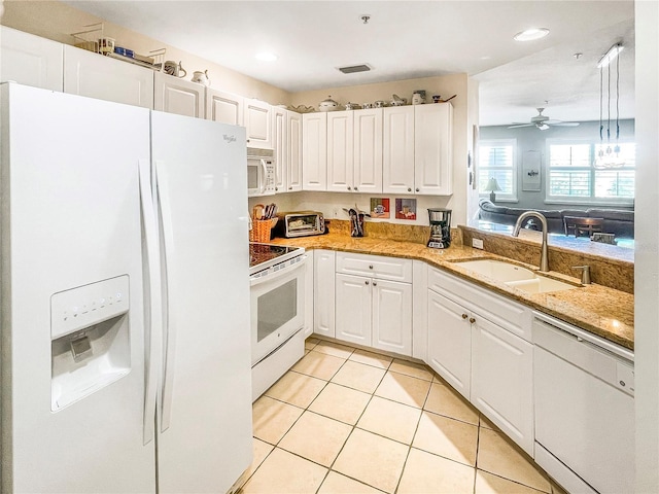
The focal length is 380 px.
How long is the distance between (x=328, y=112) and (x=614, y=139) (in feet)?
23.8

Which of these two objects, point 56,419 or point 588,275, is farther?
point 588,275

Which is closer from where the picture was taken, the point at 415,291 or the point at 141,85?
the point at 141,85

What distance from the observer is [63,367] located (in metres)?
1.12

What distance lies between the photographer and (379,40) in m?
2.61

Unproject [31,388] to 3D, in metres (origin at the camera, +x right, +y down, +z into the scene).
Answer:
(-0.76, 0.36, 0.97)

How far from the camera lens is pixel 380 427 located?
2.29 meters

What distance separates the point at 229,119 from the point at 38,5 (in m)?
1.21

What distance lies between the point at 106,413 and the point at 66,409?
136 millimetres

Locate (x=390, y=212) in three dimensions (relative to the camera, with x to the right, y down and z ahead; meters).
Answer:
(0.61, -0.35, 3.80)

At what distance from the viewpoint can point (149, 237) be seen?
4.09ft

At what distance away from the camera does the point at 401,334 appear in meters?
3.08

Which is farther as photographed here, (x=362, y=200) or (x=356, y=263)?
(x=362, y=200)

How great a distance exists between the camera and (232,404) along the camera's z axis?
67.3 inches

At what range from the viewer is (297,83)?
3.71 meters

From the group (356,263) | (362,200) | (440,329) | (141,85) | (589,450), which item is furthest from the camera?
(362,200)

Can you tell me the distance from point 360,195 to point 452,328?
5.91 feet

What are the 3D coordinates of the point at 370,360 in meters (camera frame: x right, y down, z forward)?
(0.34, 0.95, 3.17)

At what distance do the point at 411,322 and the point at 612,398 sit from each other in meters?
1.61

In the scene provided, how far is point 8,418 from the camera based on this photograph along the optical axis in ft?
3.12

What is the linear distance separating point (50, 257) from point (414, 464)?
189cm

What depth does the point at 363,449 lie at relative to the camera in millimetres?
2104

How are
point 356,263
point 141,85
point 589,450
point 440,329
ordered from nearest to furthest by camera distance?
point 589,450 < point 141,85 < point 440,329 < point 356,263
